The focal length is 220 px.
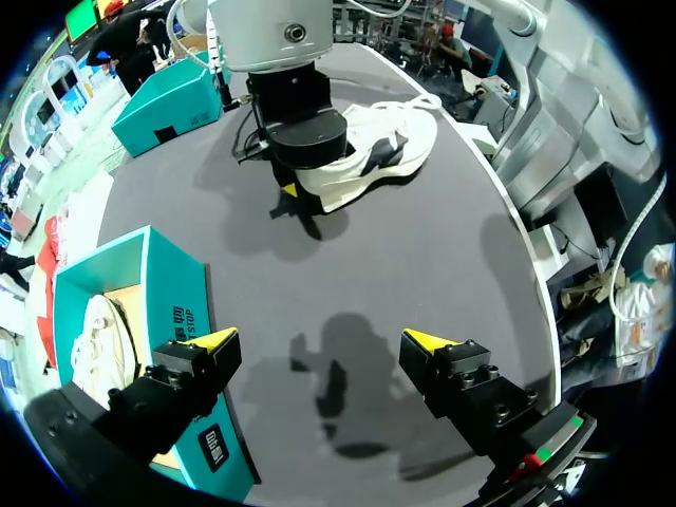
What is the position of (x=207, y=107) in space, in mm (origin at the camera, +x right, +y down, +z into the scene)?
(-305, -359, 401)

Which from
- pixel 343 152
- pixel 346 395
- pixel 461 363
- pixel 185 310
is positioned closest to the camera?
pixel 461 363

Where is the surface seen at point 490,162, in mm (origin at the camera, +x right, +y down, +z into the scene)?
(654, -373, 691)

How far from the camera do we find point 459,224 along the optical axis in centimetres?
35.7

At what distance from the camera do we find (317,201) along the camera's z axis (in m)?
0.332

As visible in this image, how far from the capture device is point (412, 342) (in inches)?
3.75

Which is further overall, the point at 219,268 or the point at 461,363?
the point at 219,268

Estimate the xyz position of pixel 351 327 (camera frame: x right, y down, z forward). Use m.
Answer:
(0.027, 0.101, 0.290)

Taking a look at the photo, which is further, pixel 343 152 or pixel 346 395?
pixel 346 395

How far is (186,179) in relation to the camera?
379 millimetres

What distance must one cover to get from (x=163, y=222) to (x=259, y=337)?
293 millimetres

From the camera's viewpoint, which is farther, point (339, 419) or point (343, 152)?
point (339, 419)

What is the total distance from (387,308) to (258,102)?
294 millimetres

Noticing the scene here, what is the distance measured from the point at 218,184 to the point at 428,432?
0.556 metres

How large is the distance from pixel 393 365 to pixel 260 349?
0.184 meters

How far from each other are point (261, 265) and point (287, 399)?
19.7 cm

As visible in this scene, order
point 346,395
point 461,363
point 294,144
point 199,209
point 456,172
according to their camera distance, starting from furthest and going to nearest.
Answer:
point 456,172, point 199,209, point 346,395, point 294,144, point 461,363

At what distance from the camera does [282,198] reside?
1.187 ft

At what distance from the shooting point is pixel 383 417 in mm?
243

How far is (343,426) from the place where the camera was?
0.780 ft

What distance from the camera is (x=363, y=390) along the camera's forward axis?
0.259 metres

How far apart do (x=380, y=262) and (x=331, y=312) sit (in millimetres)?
103

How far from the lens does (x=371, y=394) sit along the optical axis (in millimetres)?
256
